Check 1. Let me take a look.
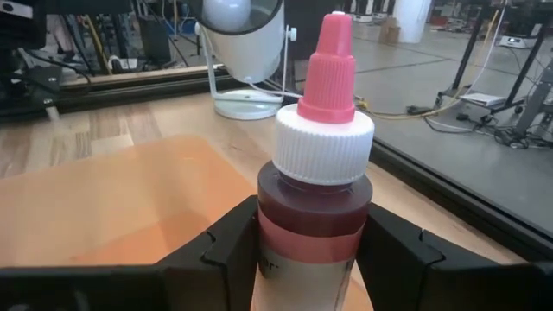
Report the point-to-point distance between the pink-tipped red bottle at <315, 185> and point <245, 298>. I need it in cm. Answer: Around 3.8 cm.
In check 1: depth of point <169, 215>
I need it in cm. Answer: It's roughly 23.4 cm from the lens.
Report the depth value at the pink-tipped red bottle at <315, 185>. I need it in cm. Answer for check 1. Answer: I'd say 7.4 cm.
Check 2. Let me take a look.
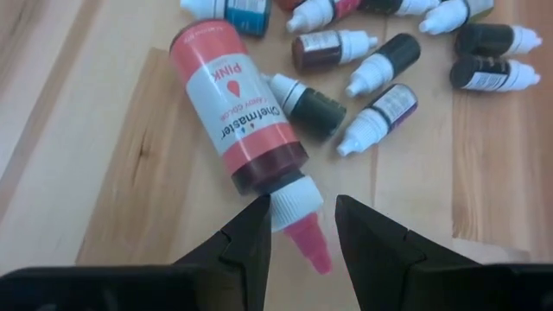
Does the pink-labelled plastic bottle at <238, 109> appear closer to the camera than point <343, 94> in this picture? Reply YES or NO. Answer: YES
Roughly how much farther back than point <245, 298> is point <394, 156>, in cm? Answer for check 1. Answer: Estimated 21.9 cm.
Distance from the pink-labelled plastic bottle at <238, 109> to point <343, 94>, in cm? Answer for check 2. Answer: They're about 7.2 cm apart.
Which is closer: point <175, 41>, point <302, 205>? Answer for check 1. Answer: Point <302, 205>, I think.
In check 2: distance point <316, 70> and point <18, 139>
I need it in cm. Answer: The distance is about 15.5 cm.
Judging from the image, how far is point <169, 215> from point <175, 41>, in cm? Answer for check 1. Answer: ~383.0 cm
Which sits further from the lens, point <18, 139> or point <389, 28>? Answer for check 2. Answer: Farther: point <389, 28>
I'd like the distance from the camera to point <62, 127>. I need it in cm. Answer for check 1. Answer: 36.4 cm or so.
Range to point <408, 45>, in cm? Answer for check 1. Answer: Roughly 420.3 cm from the viewpoint.
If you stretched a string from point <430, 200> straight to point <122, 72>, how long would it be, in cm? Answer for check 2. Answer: I'd say 17.8 cm.
